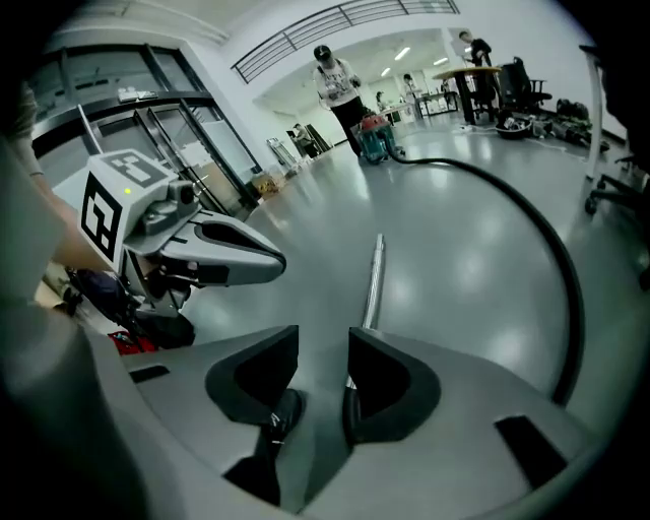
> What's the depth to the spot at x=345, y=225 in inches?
33.2
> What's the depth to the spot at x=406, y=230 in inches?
23.5
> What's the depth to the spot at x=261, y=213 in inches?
85.5
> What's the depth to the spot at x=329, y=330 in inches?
18.3
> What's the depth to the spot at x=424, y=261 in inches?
18.2
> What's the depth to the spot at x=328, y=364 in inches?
15.3
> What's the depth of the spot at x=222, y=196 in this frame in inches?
84.8
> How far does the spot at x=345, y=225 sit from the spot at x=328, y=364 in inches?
26.3
